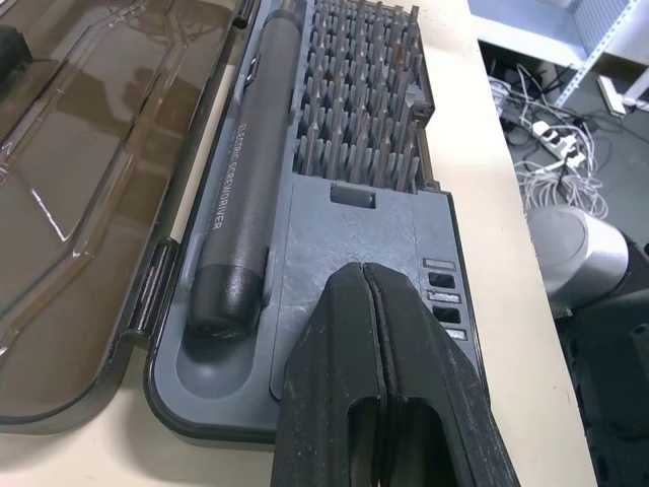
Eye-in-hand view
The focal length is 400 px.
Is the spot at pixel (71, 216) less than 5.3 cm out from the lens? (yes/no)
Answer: no
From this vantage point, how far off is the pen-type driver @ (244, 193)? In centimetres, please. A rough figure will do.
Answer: 12 cm or so.
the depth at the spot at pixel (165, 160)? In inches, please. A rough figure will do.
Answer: Depth: 6 in.
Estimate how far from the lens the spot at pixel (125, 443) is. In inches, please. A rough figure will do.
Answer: Looks like 4 in.
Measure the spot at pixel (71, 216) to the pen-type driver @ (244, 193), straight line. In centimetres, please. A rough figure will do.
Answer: They're about 6 cm apart.
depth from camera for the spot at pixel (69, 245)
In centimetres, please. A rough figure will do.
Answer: 12 cm, roughly.
